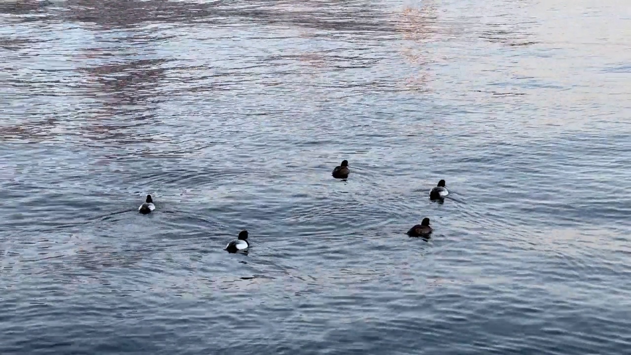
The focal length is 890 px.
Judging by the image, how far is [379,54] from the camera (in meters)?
51.6

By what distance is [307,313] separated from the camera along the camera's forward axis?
1922cm

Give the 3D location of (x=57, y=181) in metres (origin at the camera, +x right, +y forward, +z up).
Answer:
(-8.23, 28.39, -0.12)

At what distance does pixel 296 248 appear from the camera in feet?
74.3

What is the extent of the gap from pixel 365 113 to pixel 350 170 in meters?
8.38

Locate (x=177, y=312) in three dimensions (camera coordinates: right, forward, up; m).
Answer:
(-2.97, 19.14, -2.91)

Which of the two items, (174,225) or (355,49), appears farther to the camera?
(355,49)

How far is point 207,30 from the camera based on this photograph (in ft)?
201

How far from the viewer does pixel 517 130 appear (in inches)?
1367

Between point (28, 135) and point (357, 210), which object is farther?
point (28, 135)

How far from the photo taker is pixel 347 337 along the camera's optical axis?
1823 centimetres

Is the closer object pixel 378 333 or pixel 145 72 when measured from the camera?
pixel 378 333

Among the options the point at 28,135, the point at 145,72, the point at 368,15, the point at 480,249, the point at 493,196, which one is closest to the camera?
the point at 480,249

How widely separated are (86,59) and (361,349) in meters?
36.3

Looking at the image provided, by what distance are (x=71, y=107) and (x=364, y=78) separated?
1433 cm

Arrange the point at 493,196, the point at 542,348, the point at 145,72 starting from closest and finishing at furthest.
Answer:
the point at 542,348
the point at 493,196
the point at 145,72

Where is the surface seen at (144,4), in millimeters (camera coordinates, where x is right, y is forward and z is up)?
(-15281, 79375, 15413)

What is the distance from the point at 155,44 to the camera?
55344mm

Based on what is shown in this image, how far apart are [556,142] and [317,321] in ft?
57.0

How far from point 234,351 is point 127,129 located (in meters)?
19.3

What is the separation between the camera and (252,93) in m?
41.1

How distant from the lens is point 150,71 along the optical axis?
46.5m

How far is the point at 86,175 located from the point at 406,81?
1952 cm
